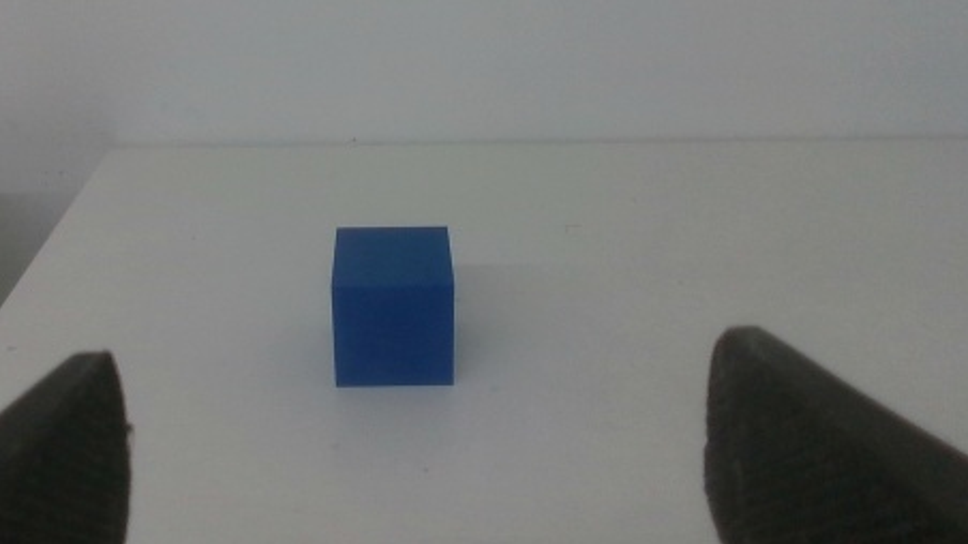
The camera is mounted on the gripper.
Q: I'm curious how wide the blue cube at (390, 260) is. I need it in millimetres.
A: About 50 mm.
